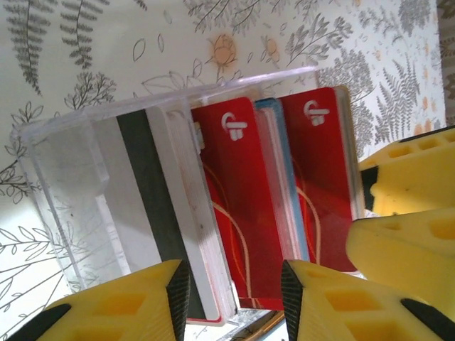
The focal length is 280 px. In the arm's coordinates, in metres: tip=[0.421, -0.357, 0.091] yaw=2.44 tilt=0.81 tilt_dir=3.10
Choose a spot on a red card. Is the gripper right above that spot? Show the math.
Red card: at (239, 213)
Spot straight below the gripper: (205, 260)
Offset right in the picture ≈ 0.016 m
Offset up in the picture ≈ 0.017 m
Picture right, in the arm's axes = (cos(yaw), sin(yaw)) = (cos(2.44), sin(2.44)) = (-0.764, 0.645)
Picture up, in the arm's axes = (-sin(yaw), cos(yaw)) = (-0.645, -0.764)
Move = offset right * picture right + offset up * picture up = 0.016 * (-0.764, 0.645) + 0.017 * (-0.645, -0.764) = (-0.023, -0.003) m
Target = tip + move = (0.421, -0.357) + (-0.023, -0.003) = (0.398, -0.360) m
Distance to move = sqrt((-0.023)^2 + (-0.003)^2) = 0.023 m
Lined up (within 0.02 m)? 0.023 >= 0.02, so no
